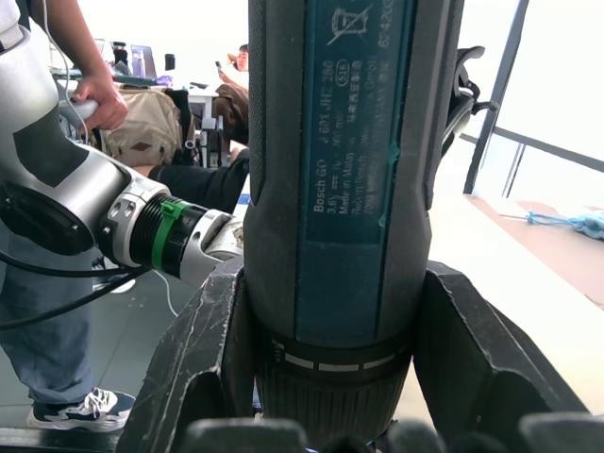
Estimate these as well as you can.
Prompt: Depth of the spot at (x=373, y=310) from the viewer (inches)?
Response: About 2.7 in.

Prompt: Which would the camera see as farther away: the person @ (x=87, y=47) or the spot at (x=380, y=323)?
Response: The person @ (x=87, y=47).

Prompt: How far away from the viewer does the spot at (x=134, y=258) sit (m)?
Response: About 0.272 m.

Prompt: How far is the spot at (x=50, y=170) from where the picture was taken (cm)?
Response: About 23.7 cm.

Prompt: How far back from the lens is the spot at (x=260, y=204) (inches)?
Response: About 2.7 in.

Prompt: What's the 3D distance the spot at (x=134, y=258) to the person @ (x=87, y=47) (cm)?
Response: About 62.6 cm.

